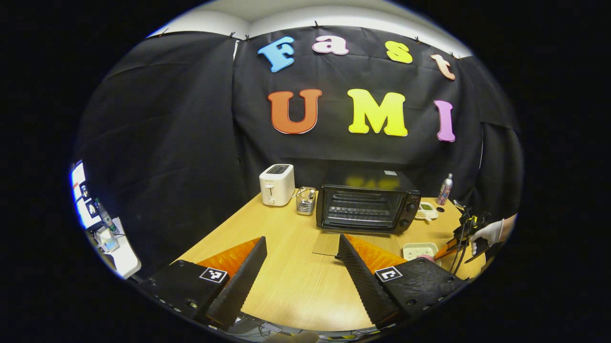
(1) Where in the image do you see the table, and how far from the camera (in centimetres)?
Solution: [287, 281], 29.2 centimeters
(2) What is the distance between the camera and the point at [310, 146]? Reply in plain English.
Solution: The point at [310, 146] lies at roughly 80.4 centimeters from the camera.
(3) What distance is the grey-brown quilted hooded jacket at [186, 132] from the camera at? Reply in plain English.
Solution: I'd need a view that shows the grey-brown quilted hooded jacket, and this one doesn't.
